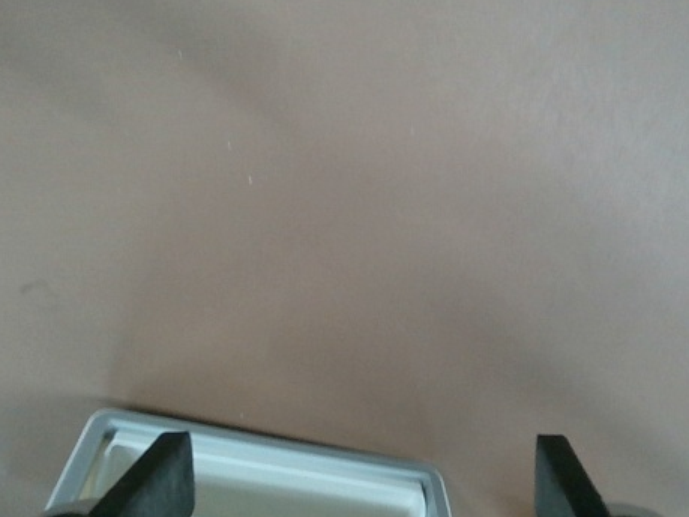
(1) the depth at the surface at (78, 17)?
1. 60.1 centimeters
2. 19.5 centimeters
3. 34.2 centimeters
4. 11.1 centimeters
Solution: 3
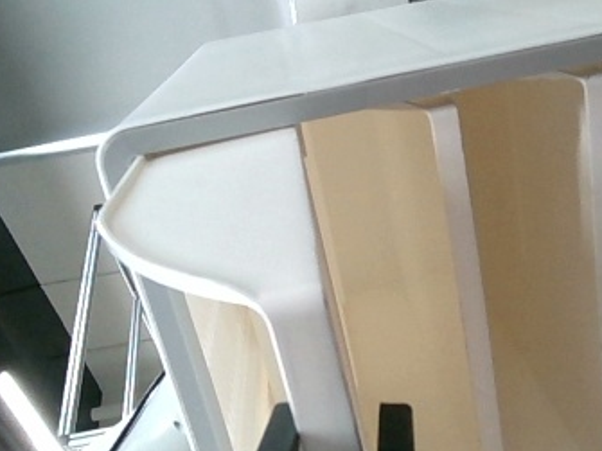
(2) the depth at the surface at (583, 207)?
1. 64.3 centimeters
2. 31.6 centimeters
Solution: 2
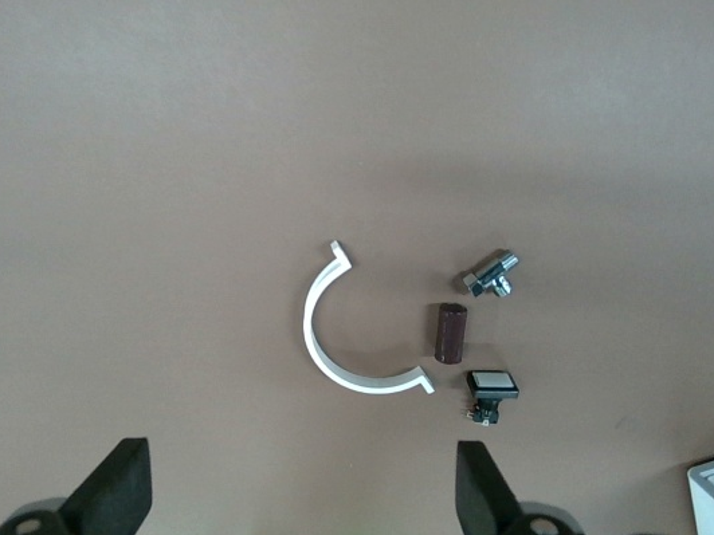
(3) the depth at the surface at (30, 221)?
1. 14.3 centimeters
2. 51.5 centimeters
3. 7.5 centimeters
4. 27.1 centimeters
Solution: 2
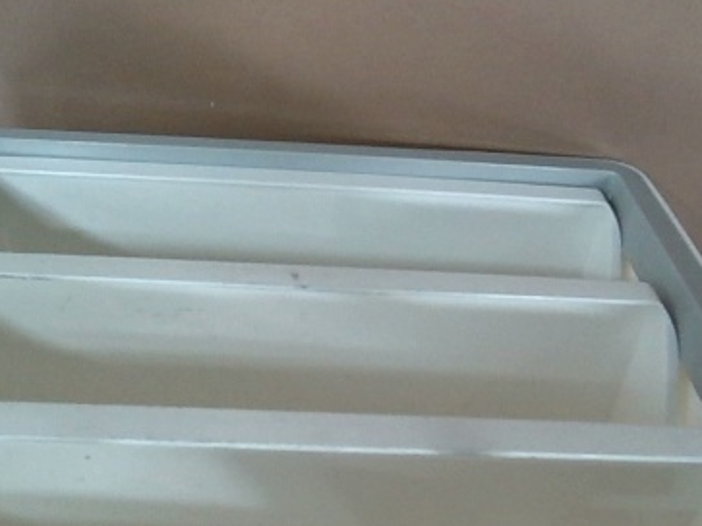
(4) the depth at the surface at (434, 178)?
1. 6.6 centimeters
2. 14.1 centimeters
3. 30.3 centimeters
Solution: 3
